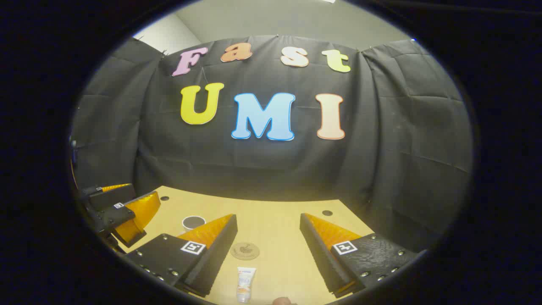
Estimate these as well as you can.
The point at (216, 124) has a depth from the camera of 66.6 cm.
As far as I can tell, the point at (177, 123) is 65.0 cm from the camera.
A string stretched from the point at (228, 164) to the point at (335, 145) would measure 57.4 cm.
The point at (315, 168) is at a depth of 68.0 cm.
Seen from the camera, the point at (335, 145) lies at a depth of 66.9 cm.
The depth at the point at (224, 111) is 66.0 cm.
In camera coordinates, the point at (264, 172) has a depth of 68.8 cm.
